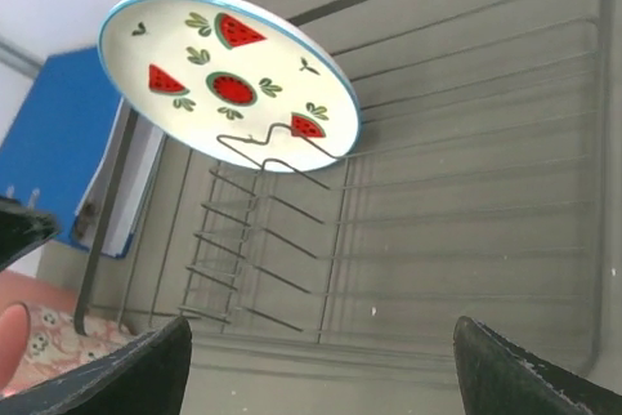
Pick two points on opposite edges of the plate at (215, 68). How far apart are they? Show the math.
Actual size ≈ 19.8 cm
Edge pixels: (107, 18), (355, 142)
Size in pixels = √((355 - 107)² + (142 - 18)²) = 277 px
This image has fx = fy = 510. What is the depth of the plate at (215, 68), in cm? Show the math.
Distance = focal length × actual size / size in pixels = 510 × 19.8 / 277 = 36.5 cm
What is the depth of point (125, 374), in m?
0.100
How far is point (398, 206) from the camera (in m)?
0.410
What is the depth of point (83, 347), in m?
0.496
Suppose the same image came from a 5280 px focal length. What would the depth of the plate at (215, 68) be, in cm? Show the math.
Distance = focal length × actual size / size in pixels = 5280 × 19.8 / 277 = 377.4 cm
